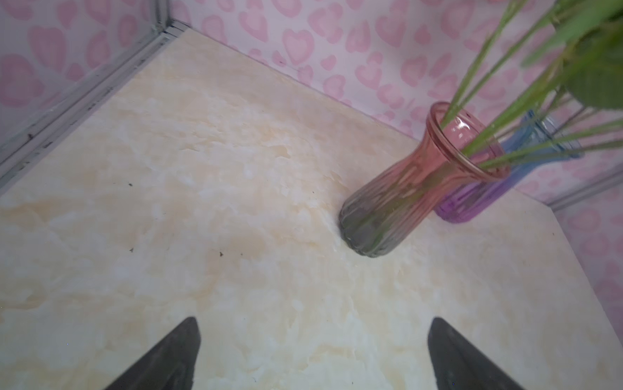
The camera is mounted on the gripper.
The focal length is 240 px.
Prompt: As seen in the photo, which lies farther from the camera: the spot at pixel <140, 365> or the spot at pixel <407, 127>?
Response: spot at pixel <407, 127>

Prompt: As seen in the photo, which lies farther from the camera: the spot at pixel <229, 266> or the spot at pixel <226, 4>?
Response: spot at pixel <226, 4>

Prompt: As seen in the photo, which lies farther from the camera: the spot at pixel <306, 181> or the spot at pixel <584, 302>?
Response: spot at pixel <584, 302>

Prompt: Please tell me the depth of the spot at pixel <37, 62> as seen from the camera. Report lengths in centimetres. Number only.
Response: 32.8

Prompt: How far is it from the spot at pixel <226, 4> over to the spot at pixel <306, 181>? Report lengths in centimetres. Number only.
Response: 39.9

